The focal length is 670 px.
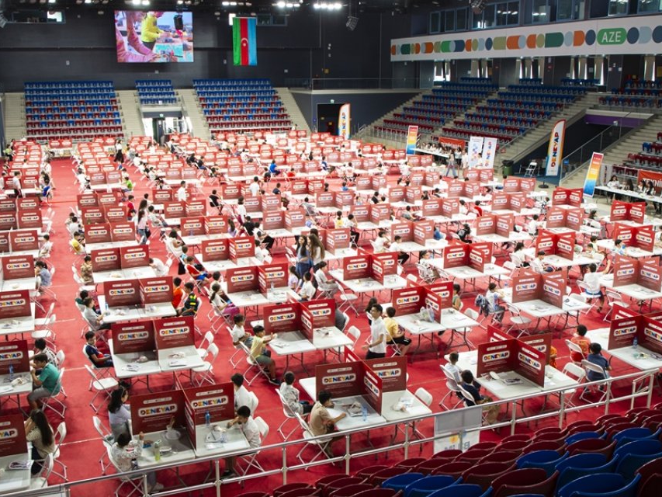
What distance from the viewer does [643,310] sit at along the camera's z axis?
1690 cm

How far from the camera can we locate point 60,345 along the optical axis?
566 inches

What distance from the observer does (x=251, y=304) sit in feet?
47.7

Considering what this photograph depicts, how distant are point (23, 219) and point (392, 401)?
1471cm

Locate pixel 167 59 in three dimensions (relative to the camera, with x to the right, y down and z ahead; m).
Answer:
(-12.42, -14.33, 50.44)

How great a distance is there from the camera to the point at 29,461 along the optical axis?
878cm

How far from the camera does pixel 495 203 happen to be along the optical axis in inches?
955

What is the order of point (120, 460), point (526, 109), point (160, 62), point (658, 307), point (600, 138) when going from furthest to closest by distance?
point (160, 62), point (526, 109), point (600, 138), point (658, 307), point (120, 460)

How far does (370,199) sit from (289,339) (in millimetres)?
14562

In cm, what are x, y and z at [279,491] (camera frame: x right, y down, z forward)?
(-59, 277, 764)

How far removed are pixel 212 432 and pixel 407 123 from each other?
43.6 meters

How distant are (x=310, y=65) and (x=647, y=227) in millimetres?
41127

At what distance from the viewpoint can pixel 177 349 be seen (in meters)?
12.1

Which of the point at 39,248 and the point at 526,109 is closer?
the point at 39,248

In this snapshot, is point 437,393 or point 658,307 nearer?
point 437,393

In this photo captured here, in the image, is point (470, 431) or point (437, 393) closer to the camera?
point (470, 431)

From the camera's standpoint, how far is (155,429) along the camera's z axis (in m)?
9.54

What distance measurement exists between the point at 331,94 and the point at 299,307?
42.0 metres

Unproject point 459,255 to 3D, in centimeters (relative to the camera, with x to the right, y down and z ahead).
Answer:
(332, 17, 1761)

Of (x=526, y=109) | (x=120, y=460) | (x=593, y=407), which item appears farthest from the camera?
(x=526, y=109)

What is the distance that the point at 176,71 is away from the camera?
52.6 m

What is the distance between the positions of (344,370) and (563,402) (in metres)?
3.47

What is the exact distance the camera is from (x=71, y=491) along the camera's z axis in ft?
31.6
